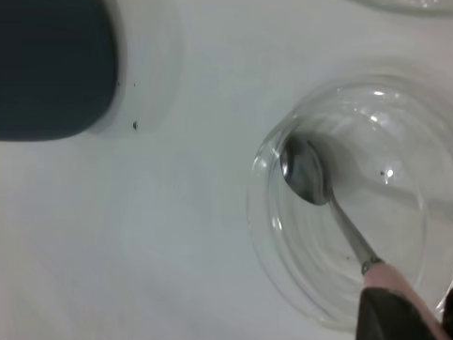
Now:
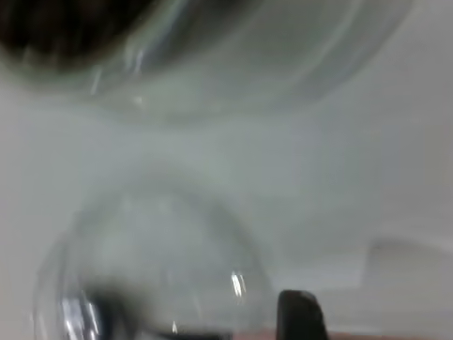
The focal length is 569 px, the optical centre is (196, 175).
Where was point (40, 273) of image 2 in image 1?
[259, 196]
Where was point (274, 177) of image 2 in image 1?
out of view
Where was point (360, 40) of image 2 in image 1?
out of view
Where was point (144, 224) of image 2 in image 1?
[374, 143]
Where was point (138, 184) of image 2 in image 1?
[367, 102]
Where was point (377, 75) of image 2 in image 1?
out of view
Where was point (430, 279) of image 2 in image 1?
out of view
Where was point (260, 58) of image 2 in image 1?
out of view
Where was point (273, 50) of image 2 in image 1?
out of view
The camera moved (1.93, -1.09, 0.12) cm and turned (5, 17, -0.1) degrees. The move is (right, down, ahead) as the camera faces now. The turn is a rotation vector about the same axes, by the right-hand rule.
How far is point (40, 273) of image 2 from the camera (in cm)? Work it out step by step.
Match in image 1: (259, 196)
Lens distortion: small
Without the rotation = (259, 196) rotated by (-5, -17, 0.1) degrees = (88, 247)
Disparity in x = 88 − 40 = 48 px
Pixels from centre = 88 − 196 = -108 px
Depth = (focal length × move right − pixels from centre × move ahead) ÷ disparity = (569 × 1.93 − (-108) × 0.12) ÷ 48 = (1098.17 − (-12.96)) ÷ 48 = 1111.13 ÷ 48 = 23.1 cm
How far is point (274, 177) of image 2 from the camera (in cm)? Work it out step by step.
Match in image 1: out of view, so can't triangulate
Depth by eye ≈ 17.8 cm
